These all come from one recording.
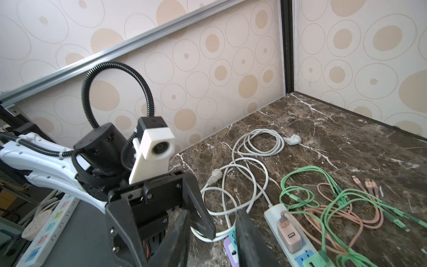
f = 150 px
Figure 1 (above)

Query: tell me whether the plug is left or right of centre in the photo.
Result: right
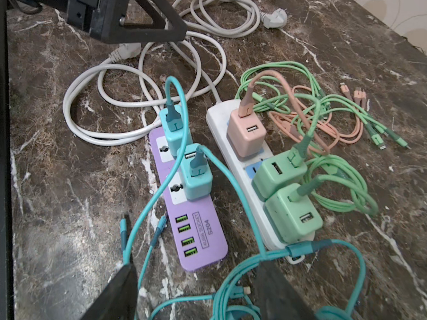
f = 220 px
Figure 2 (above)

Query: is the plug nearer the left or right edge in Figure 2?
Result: right
